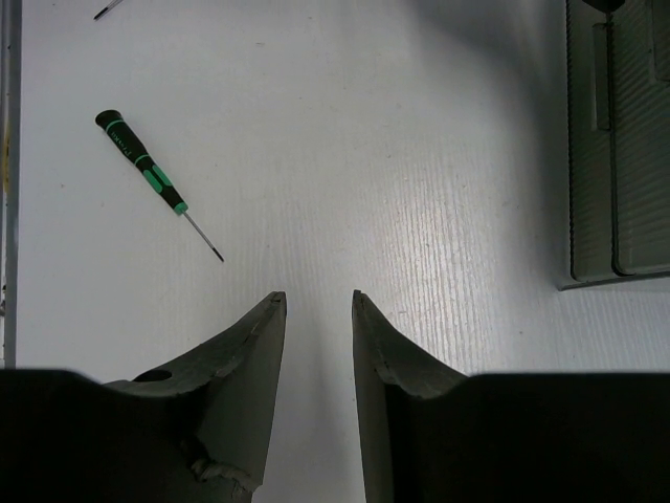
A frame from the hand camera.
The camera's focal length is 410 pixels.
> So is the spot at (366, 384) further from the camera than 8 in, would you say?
No
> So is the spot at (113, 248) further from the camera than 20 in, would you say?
No
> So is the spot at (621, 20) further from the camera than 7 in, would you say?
Yes
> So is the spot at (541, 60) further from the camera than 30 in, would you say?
No
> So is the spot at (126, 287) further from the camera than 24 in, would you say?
No
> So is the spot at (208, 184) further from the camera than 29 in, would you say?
No
